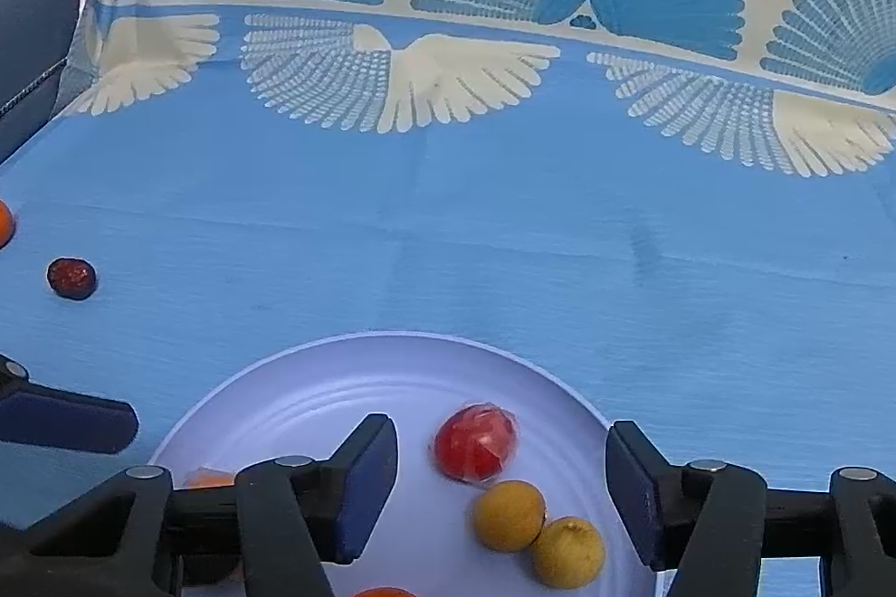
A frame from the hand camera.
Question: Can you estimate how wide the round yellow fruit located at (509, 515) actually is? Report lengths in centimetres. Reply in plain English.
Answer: Best guess: 2.7cm.

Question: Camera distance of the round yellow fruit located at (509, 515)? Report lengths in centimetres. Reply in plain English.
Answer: Roughly 23.7cm.

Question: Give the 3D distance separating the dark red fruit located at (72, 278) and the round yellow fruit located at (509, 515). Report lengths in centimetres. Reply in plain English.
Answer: Around 27.6cm, point to point.

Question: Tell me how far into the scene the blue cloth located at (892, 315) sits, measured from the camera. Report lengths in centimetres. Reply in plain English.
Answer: Estimated at 35.1cm.

